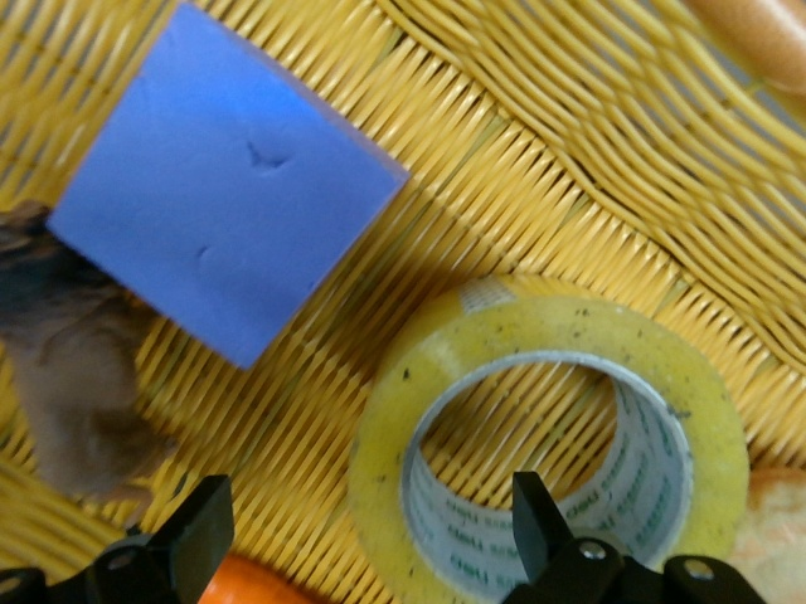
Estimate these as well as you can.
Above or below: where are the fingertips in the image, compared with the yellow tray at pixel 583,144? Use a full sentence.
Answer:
In the image, the fingertips are below the yellow tray at pixel 583,144.
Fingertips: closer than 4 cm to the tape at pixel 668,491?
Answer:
no
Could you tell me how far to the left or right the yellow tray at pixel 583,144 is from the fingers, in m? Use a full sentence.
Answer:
To line the gripper up with the yellow tray at pixel 583,144, it needs to move 0.064 m to the right.
